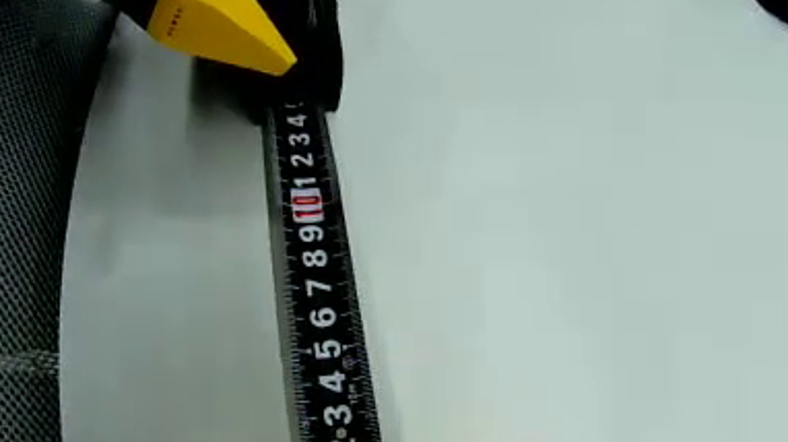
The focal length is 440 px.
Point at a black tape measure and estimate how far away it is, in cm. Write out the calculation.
Position in the image: (329, 362)
Edge pixels: (282, 319), (360, 310)
Size in pixels = sqrt((360 - 282)^2 + (319 - 310)^2) = 79 px
Actual size: about 2.3 cm
Depth = focal length * actual size / size in pixels = 440 * 2.3 / 79 = 12.8 cm
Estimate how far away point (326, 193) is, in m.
0.140
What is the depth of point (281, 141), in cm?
15.2
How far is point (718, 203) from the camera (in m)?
0.153
